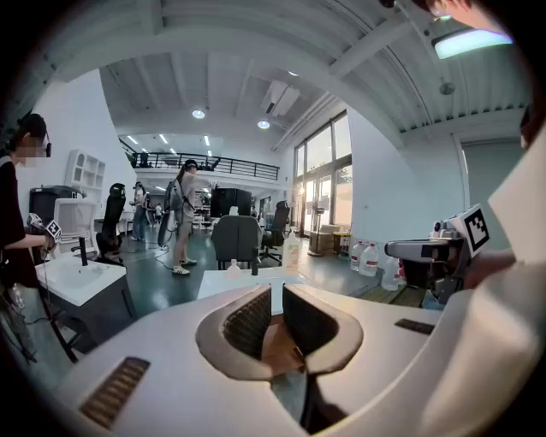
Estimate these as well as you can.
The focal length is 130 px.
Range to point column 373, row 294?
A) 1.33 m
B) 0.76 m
A) 1.33 m

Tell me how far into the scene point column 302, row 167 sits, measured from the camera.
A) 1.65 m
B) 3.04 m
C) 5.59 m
C) 5.59 m

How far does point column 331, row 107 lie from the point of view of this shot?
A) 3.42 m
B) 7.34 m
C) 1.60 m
A) 3.42 m

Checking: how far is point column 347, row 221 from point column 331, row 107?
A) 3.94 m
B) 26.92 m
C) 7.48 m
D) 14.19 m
A) 3.94 m

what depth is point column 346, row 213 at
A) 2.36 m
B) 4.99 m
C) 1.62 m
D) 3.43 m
D) 3.43 m

